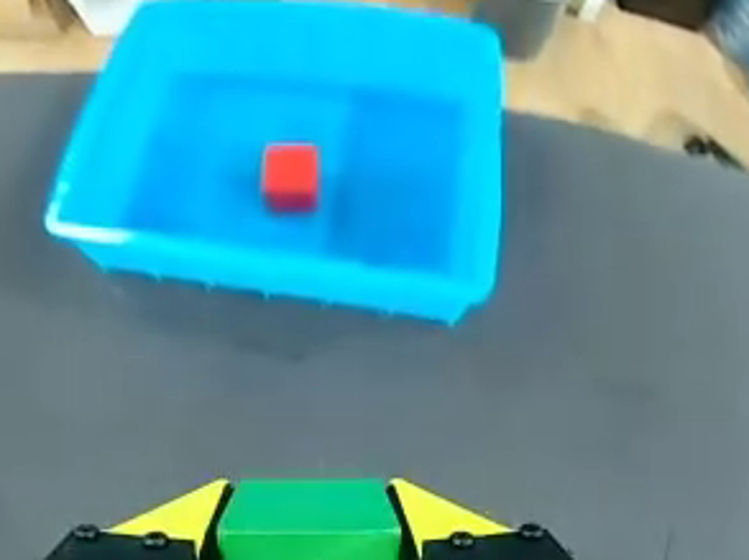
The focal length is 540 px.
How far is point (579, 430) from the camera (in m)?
0.278
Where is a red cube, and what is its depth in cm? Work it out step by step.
Pixel: (292, 167)
Edges: (290, 144), (290, 210)
Size in pixels = 210 - 144 = 66 px
Actual size ~ 3.8 cm
Distance = focal length * actual size / size in pixels = 540 * 3.8 / 66 = 31.1 cm
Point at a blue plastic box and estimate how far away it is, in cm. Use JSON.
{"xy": [213, 80], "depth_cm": 34.8}
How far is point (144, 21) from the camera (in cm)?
29.7
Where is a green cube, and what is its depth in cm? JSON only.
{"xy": [308, 545], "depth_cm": 9.0}
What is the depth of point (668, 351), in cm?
28.9
